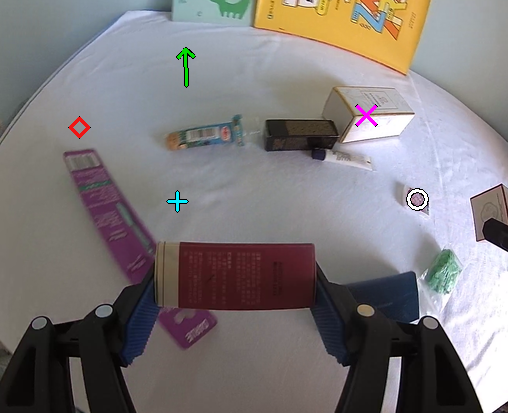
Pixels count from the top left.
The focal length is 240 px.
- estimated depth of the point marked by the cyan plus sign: 0.212m
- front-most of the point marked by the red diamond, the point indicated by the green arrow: the point marked by the red diamond
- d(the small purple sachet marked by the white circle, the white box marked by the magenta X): 0.113m
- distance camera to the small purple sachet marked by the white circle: 0.236m
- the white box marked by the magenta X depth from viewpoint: 0.223m
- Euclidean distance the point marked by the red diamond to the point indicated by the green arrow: 0.212m
